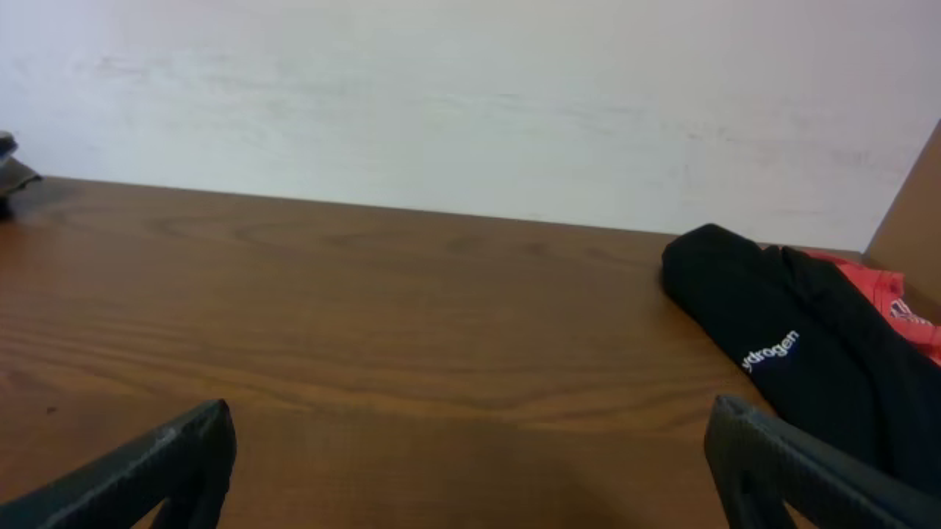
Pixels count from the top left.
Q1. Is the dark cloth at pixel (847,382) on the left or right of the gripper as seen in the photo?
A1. right

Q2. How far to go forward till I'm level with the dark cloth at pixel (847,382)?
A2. 224 mm

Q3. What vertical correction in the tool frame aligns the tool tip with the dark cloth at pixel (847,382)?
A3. 165 mm down

